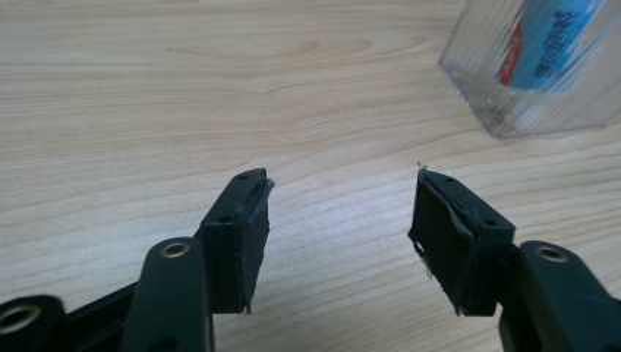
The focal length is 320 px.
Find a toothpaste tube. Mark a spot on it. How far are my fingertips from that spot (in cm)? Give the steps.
Where the fingertips would meet: at (337, 197), depth ≈ 11.4 cm
Toothpaste tube: at (555, 19), depth ≈ 15.0 cm
Forward = object depth - fingertip depth = 15.0 - 11.4 = 3.6 cm
Right of the fingertips ≈ 10.7 cm
Down from the fingertips ≈ -8.2 cm
Straight-line distance = sqrt(forward^2 + right^2 + down^2) = sqrt(3.6^2 + 10.7^2 + (-8.2)^2) = 14.0 cm
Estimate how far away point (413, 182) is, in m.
0.17
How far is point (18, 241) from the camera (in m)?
0.12
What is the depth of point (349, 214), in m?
0.15
